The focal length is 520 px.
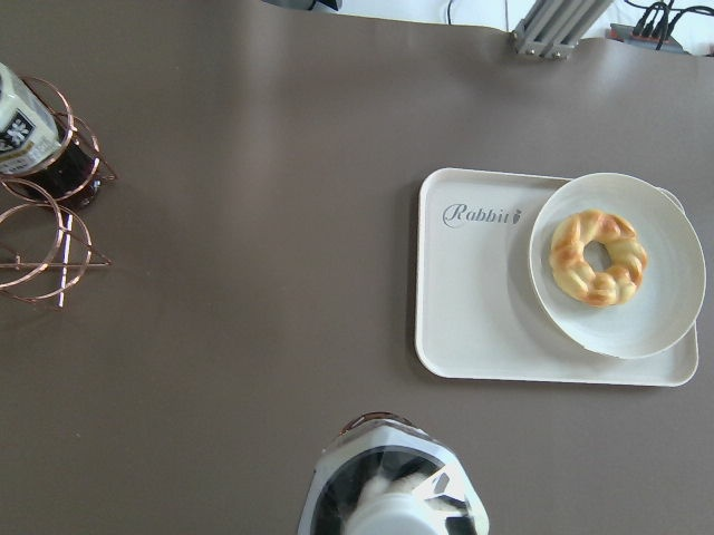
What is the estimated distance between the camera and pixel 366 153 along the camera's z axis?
0.558 m

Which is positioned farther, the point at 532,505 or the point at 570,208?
the point at 570,208

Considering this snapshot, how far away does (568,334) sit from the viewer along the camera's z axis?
1.718 ft

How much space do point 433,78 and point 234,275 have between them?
31.4 centimetres

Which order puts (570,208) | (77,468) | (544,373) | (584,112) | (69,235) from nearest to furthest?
(77,468)
(69,235)
(544,373)
(570,208)
(584,112)

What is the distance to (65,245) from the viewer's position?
0.492 m

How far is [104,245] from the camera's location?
1.636 feet

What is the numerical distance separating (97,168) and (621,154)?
0.564 meters

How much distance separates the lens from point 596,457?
0.528 meters

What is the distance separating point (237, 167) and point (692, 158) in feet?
1.747

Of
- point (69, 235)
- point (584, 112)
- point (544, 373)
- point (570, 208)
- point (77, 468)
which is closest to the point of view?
point (77, 468)

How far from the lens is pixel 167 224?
511 mm

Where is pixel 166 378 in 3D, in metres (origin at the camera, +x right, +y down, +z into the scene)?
(-0.177, 0.100, 0.482)

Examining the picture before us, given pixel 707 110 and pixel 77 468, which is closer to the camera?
pixel 77 468

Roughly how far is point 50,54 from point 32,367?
0.317 metres

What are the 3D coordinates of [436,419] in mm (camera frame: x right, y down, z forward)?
(78, 147, 511)

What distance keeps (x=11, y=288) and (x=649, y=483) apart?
654 millimetres

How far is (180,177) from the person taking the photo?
1.715 feet

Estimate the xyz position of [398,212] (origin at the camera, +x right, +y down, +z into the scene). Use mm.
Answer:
(44, -62, 550)

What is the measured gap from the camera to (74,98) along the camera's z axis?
1.716ft

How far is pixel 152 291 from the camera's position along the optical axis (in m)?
0.496

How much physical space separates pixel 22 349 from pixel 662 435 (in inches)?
25.03
